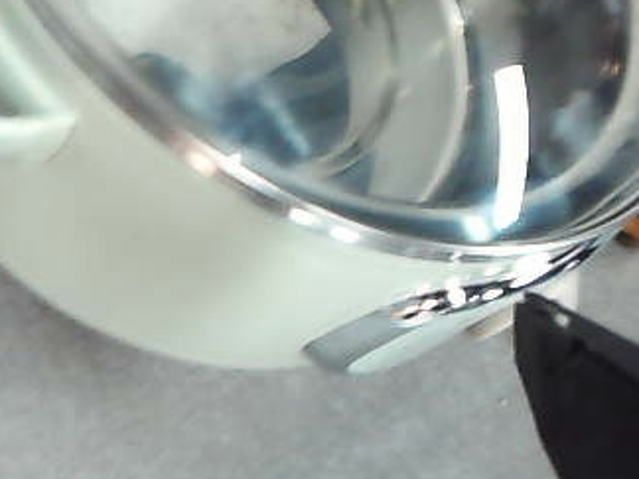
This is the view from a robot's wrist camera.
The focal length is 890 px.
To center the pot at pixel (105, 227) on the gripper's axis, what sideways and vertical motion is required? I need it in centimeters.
Move the gripper 2.7 centimeters to the left and 2.5 centimeters down.
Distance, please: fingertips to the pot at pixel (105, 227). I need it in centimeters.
I estimate 9.4 centimeters.
